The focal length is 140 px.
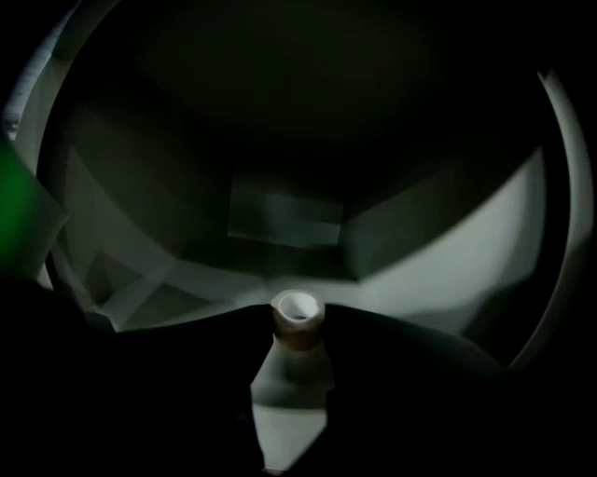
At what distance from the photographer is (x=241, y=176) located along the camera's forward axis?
0.365m

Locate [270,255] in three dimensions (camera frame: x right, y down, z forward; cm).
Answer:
(-6.5, 4.3, 31.8)

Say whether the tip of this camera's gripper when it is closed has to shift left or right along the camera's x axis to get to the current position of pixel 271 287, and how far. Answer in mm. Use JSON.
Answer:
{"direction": "left", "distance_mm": 32}

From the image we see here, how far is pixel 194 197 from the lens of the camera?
8.98 inches

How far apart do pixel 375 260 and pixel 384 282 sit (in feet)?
0.131

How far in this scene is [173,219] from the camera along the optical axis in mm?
184

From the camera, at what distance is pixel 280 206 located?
385 millimetres

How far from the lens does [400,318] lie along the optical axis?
0.116m

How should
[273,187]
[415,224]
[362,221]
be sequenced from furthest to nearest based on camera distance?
[273,187]
[362,221]
[415,224]

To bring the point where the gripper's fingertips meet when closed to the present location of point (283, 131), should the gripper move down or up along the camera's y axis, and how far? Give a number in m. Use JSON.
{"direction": "up", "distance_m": 0.227}

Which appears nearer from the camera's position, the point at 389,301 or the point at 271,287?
the point at 389,301

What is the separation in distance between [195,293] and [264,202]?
0.288 metres

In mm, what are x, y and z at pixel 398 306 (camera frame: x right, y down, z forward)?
(108, 74, 124)

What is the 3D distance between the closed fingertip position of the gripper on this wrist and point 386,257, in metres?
0.136

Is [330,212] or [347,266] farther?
[330,212]

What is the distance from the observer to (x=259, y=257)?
0.985 feet

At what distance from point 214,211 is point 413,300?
1.289 feet

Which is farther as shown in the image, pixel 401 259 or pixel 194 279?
pixel 194 279

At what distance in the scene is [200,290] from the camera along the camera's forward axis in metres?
0.160

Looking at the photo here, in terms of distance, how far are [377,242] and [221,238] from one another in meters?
0.376

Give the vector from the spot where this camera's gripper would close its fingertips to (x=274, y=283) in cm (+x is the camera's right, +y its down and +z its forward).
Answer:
(-3.0, 2.0, 10.4)

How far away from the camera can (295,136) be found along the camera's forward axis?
213mm

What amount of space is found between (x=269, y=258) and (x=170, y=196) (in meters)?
0.220

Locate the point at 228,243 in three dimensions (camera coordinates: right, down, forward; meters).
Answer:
(-0.185, 0.018, 0.348)

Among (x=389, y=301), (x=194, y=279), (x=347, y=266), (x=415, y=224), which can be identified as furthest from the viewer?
(x=347, y=266)

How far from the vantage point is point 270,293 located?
18.4 cm

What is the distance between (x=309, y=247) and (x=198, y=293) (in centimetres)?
30.6
